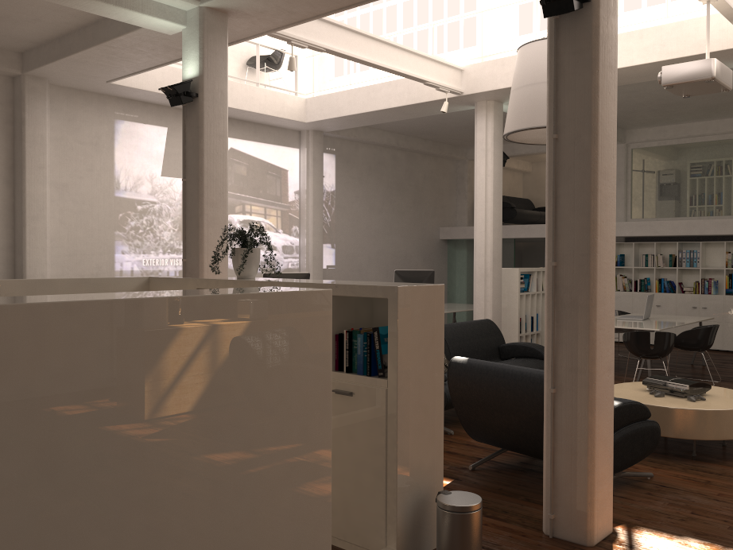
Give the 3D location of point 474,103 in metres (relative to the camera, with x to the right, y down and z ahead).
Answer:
(2.02, -3.22, 13.19)

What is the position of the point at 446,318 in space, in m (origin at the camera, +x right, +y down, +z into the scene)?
(2.36, 1.28, 20.77)

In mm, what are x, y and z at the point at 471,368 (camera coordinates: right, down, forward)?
(996, 883, 6653)

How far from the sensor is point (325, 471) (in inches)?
167

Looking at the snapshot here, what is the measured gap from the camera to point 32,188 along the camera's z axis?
37.6 ft

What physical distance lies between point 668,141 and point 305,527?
15776mm

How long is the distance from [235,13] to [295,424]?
6002 mm

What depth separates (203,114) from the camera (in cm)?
820

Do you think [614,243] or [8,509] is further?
[614,243]

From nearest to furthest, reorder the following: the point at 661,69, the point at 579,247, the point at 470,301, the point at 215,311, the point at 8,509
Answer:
the point at 8,509 → the point at 215,311 → the point at 579,247 → the point at 661,69 → the point at 470,301

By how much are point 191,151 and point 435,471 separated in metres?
5.01

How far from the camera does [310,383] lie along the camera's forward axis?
4.14 metres

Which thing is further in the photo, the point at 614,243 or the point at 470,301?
the point at 470,301

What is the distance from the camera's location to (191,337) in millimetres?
3520

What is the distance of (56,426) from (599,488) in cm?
383

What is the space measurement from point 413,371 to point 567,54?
2.58 m

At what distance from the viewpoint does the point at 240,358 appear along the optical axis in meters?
3.75

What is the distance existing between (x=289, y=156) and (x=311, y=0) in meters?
8.20

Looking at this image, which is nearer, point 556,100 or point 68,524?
point 68,524

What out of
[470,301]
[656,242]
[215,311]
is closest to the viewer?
[215,311]

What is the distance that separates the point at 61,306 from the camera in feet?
9.95

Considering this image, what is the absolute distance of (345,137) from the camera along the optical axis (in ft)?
56.1

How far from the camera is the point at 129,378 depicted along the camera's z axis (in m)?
3.28
